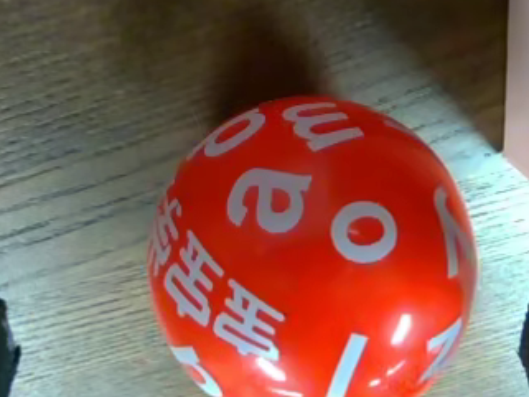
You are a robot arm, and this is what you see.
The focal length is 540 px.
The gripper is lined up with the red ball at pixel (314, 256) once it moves 7 millimeters to the right and 21 millimeters up.
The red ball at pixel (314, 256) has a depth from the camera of 79 millimeters.
